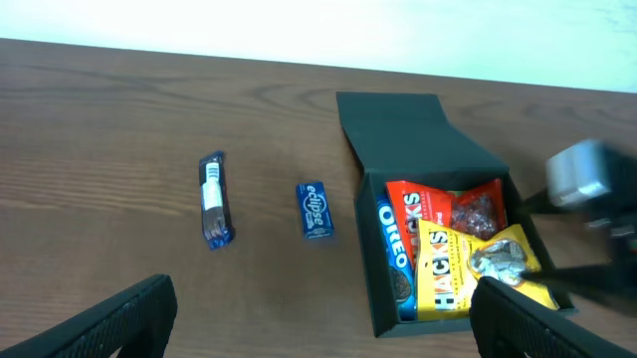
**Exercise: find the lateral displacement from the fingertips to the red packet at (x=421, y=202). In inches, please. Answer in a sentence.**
In the left-right direction, the red packet at (x=421, y=202) is displaced from the claw by 5.0 inches to the right.

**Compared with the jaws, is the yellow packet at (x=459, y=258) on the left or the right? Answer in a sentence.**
Measured against the claw, the yellow packet at (x=459, y=258) lies right.

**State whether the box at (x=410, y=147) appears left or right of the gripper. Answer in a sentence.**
To reach the box at (x=410, y=147), the hand has to go right.

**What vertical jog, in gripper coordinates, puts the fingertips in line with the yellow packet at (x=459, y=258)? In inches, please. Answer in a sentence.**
For the arm to point straight at the yellow packet at (x=459, y=258), its up/down shift in the gripper frame is 6.6 inches down.

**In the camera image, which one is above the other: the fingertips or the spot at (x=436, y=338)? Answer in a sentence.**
In the camera image, the fingertips are above the spot at (x=436, y=338).

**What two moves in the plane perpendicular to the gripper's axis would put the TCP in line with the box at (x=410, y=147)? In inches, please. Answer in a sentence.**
Aligning the claw with the box at (x=410, y=147) in the end effector's frame takes 5.2 inches to the right and 3.8 inches down.

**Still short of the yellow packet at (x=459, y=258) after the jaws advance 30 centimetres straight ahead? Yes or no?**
no

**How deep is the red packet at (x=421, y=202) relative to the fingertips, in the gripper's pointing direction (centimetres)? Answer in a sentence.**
Looking down the gripper's axis, the fingertips are behind the red packet at (x=421, y=202) by 28.1 centimetres.

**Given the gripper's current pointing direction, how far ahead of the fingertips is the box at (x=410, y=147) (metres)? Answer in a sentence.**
The forward distance from the fingertips along the gripper's pointing direction to the box at (x=410, y=147) is 0.382 metres.

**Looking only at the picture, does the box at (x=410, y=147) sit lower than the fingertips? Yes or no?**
No.

